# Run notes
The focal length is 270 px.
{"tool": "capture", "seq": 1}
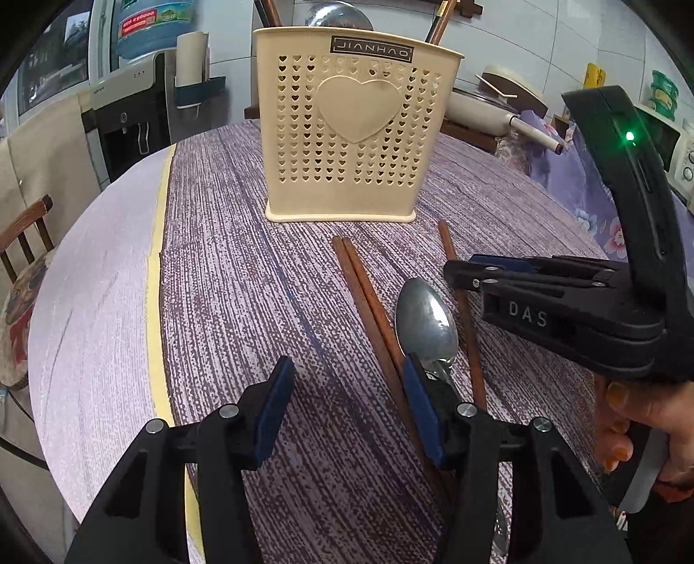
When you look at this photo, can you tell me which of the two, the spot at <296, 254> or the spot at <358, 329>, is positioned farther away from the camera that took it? the spot at <296, 254>
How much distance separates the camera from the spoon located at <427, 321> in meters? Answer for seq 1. 0.133 m
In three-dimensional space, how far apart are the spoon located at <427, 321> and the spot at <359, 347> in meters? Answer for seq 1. 0.039 m
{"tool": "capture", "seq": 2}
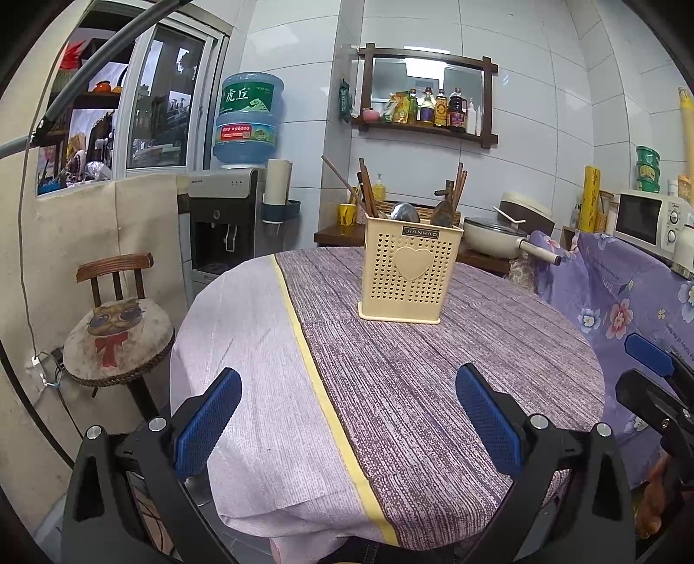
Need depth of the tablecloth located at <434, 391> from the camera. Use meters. 0.263 m
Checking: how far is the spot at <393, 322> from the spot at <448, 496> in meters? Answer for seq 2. 0.279 m
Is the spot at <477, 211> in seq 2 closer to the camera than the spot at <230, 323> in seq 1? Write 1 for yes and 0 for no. 0
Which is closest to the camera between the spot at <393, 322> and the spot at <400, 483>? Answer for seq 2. the spot at <400, 483>
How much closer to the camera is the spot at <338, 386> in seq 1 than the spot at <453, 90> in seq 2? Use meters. 0.913 m
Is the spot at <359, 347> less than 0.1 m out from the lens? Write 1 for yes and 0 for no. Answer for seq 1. 0
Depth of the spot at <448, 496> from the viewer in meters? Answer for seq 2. 0.146 m
